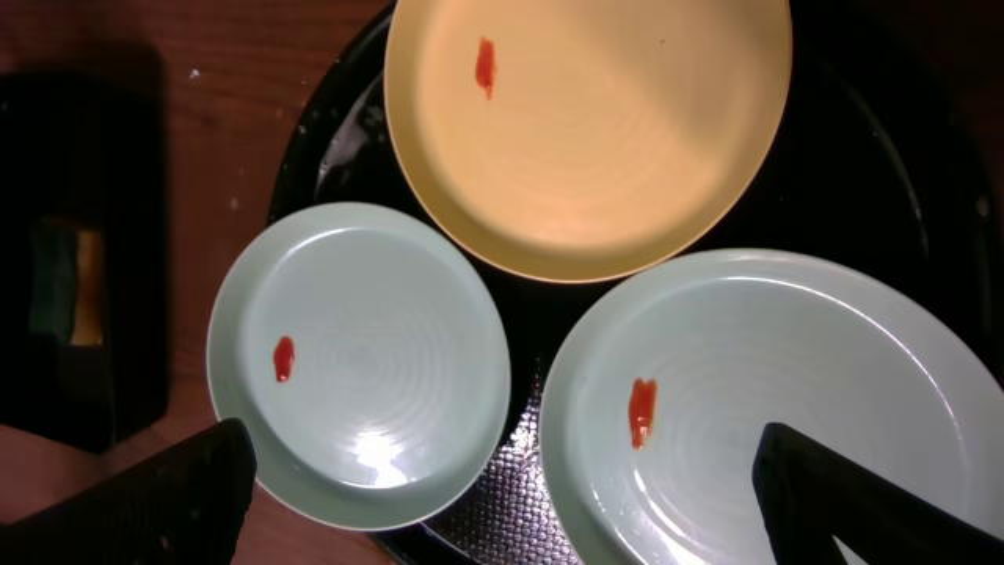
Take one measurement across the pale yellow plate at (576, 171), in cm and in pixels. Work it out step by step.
Actual size ≈ 17.7 cm
Edges: (394, 141), (771, 141)
Apparent size = 771 - 394 = 377 px
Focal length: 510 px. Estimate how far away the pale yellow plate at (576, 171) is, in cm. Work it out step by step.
Depth = focal length × actual size / apparent size = 510 × 17.7 / 377 = 23.9 cm
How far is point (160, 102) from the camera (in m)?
0.363
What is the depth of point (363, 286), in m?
0.296
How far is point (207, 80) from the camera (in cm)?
34.5
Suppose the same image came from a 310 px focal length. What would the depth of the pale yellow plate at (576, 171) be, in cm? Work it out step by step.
Depth = focal length × actual size / apparent size = 310 × 17.7 / 377 = 14.6 cm
